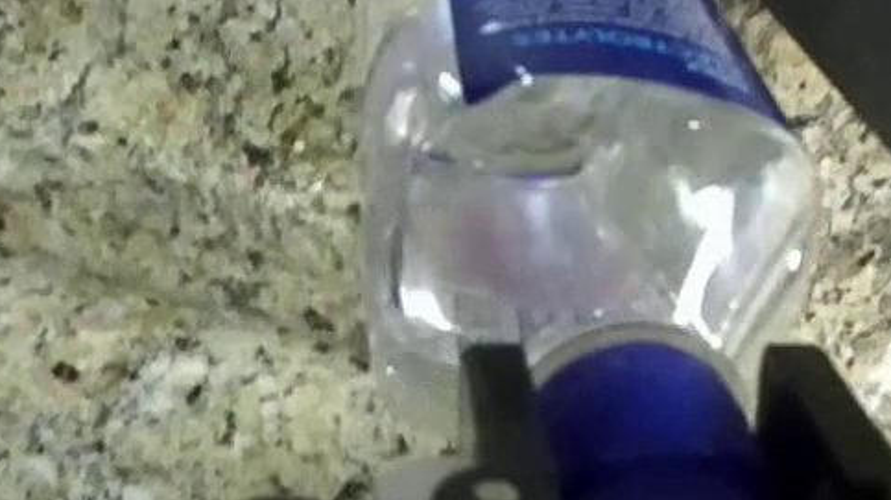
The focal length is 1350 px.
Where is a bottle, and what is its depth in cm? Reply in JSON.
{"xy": [587, 166], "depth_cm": 18.8}
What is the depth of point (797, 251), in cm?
19.5
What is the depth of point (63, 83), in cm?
44.2
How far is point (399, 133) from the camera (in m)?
0.209
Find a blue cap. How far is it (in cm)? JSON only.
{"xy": [644, 421], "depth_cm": 16.1}
